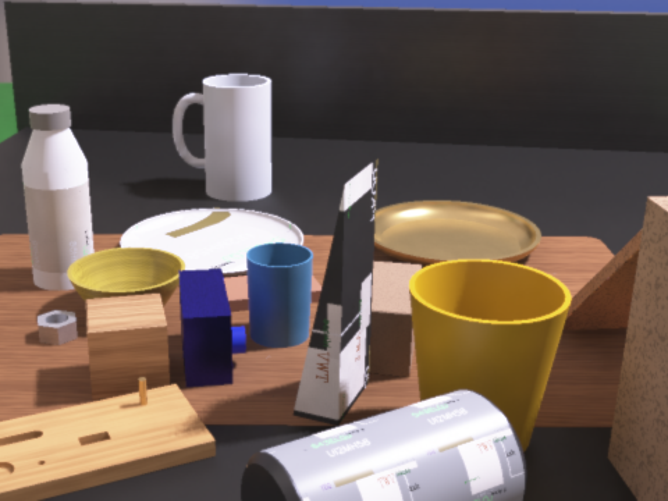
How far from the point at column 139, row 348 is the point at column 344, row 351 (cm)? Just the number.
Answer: 12.6
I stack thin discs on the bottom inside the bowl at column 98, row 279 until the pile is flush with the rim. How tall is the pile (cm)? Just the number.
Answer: 3.1
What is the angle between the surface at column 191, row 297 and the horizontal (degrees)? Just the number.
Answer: 0
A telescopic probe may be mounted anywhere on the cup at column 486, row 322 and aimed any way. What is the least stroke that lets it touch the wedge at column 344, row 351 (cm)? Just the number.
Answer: 3.2
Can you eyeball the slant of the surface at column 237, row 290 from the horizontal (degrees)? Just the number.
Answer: 0
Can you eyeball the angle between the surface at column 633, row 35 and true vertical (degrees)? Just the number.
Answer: 0
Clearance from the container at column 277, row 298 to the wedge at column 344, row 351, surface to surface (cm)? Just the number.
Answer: 4.4
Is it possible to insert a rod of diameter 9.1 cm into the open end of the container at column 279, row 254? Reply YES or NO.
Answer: NO
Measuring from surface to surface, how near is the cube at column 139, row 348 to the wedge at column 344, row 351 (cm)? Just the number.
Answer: 8.1
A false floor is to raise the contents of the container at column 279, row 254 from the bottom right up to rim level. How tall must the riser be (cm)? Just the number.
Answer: 5.8
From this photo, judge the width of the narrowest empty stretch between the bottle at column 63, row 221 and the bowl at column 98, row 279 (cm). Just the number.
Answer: 1.8
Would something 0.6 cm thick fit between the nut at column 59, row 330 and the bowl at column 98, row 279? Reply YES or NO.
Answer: YES
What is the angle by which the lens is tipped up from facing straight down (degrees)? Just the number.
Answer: 69
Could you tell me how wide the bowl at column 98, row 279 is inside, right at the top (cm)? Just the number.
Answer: 8.0
